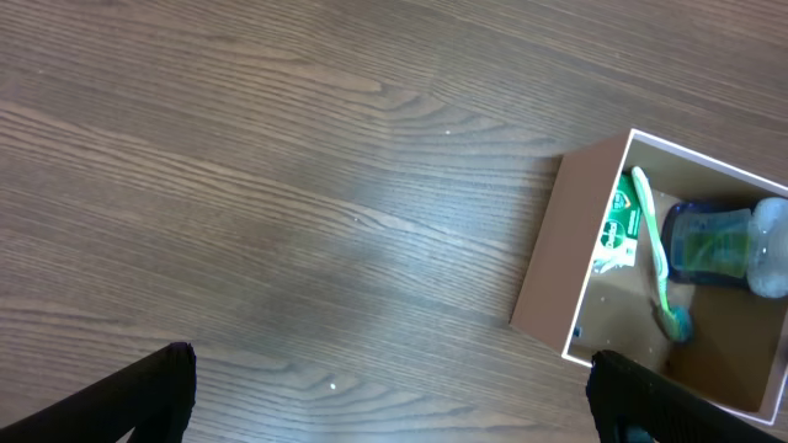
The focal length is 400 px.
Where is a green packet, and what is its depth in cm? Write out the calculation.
Position in the image: (617, 245)
Edges: (612, 267), (624, 175)
Apparent size = sqrt((624 - 612)**2 + (267 - 175)**2) = 93 px
True size ~ 8.9 cm
Distance = focal length * true size / apparent size = 400 * 8.9 / 93 = 38.3 cm
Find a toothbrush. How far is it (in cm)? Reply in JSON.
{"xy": [677, 320], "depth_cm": 39.8}
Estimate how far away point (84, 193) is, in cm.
36.4
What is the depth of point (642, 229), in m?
0.42
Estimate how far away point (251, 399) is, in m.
0.37
